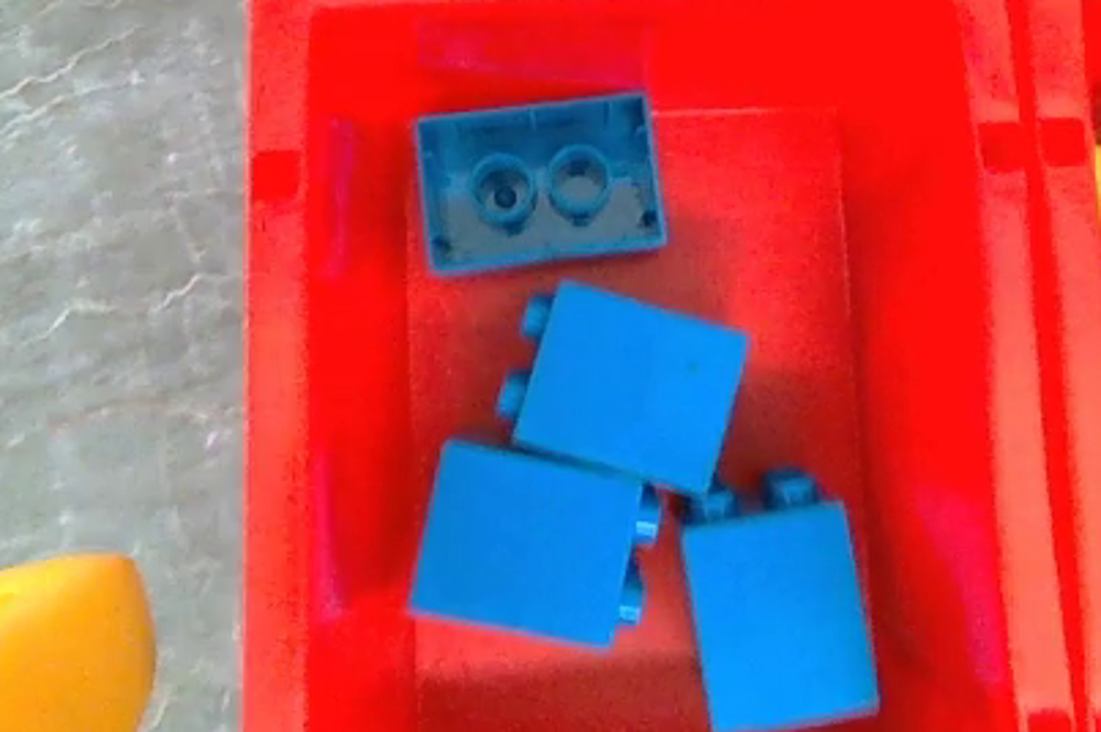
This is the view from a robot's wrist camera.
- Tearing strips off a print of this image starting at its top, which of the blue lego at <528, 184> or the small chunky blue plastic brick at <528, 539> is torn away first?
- the blue lego
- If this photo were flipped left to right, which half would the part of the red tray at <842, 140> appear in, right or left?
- left
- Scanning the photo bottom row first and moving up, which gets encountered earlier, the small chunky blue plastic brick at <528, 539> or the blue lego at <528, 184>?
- the small chunky blue plastic brick
